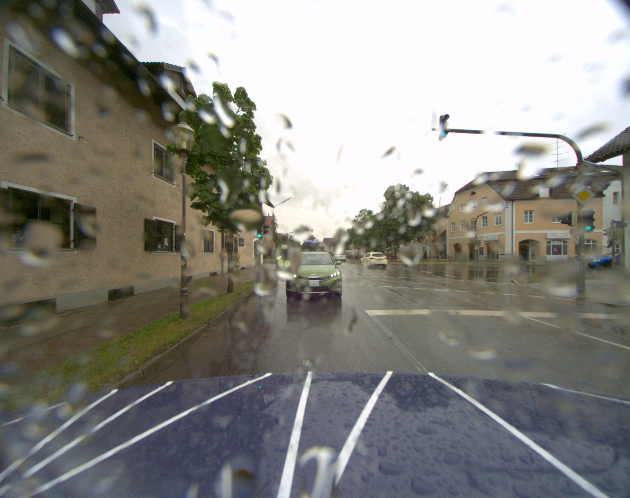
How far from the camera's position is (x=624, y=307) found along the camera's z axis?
282 inches

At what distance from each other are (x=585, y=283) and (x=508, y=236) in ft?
75.5

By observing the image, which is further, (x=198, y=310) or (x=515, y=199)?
(x=515, y=199)

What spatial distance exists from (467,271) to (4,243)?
45.3m

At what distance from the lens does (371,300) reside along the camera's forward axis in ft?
25.4

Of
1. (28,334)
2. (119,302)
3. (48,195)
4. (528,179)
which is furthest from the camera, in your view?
(528,179)

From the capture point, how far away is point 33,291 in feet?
16.5

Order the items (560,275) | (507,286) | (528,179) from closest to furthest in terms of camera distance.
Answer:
1. (507,286)
2. (560,275)
3. (528,179)

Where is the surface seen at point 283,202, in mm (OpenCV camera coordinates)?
(-3875, -5667, 28824)

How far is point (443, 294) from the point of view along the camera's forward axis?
29.5ft

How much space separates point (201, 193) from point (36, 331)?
455 centimetres

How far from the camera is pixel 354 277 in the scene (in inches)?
566

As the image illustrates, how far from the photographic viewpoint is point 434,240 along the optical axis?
4759 centimetres

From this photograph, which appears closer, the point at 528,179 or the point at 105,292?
the point at 105,292

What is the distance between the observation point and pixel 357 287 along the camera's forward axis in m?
10.6

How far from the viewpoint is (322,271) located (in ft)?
24.0

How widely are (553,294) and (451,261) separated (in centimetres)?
2741

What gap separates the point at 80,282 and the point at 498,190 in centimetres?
4112

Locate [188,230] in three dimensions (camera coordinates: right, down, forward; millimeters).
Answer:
(-6011, -861, 11046)

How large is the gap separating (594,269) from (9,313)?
35.4 meters

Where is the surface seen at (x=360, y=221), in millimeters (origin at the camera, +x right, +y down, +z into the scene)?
(13306, -7894, 69621)

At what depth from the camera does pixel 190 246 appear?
11.2 metres

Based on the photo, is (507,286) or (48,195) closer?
(48,195)
